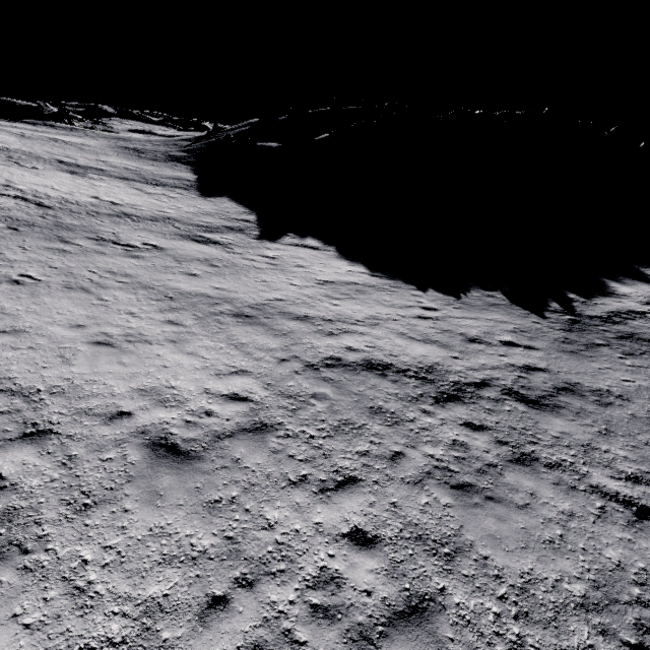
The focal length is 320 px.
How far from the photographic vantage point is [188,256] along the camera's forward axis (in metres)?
15.9

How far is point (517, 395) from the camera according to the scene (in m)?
9.26

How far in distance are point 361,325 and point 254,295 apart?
445cm

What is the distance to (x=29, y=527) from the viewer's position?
4.68 meters

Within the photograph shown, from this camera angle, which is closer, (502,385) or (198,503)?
(198,503)

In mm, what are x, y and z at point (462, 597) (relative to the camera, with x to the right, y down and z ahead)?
(2044, 4051, 4828)

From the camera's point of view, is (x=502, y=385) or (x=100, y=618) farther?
(x=502, y=385)

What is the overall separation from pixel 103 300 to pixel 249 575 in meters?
9.79

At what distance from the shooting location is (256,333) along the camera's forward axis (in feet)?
34.7

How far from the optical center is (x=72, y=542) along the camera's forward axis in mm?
4625

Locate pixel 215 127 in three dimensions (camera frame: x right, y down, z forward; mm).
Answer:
(-24125, -43649, 71812)

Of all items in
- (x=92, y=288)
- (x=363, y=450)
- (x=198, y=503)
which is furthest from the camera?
(x=92, y=288)

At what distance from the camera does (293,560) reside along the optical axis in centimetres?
492

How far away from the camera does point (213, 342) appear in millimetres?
9797

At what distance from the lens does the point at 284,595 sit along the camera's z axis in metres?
4.50

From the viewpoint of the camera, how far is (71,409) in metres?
6.63

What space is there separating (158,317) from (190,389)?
384 centimetres

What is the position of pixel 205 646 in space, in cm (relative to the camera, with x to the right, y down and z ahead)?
(-144, 389, 393)

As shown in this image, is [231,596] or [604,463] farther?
[604,463]

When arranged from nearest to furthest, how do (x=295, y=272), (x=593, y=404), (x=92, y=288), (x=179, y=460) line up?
1. (x=179, y=460)
2. (x=593, y=404)
3. (x=92, y=288)
4. (x=295, y=272)

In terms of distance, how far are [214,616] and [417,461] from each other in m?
4.42

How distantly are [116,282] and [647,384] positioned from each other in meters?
18.3

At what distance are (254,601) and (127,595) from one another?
5.39ft
